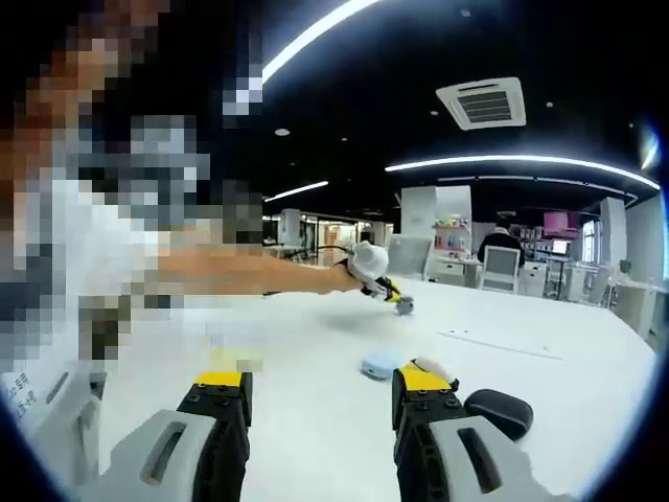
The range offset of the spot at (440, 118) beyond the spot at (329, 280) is 65.2 inches.
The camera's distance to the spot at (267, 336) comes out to 15.8 inches.
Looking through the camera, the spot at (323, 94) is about 80.1 inches away.
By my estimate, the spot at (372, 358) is 11.5 inches from the camera.
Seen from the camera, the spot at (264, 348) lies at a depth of 13.8 inches.
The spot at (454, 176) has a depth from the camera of 165.2 inches.
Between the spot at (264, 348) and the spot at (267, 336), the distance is 2.1 inches.
